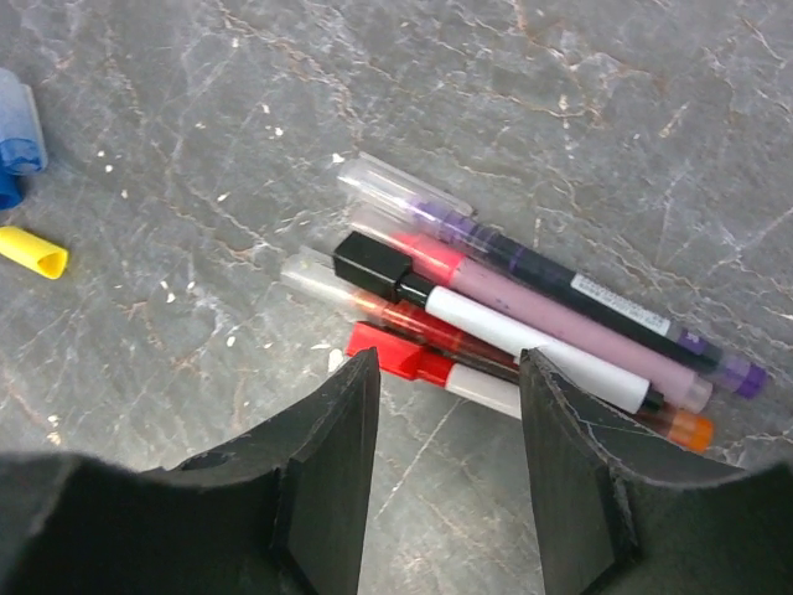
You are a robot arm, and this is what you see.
(1) I'd like the distance from the camera to the pen at (420,205). I need it in millimeters.
Solution: 170 millimetres
(2) How far must you still advance to be level with the cap at (11,99)? I need it in millimeters.
Solution: 115 millimetres
(3) Left or right of the gripper: the cap at (11,99)?
Solution: left
(4) Sideways, where's the pen at (420,205) compared to the fingertips? I need it in millimeters.
Solution: 10 millimetres to the left
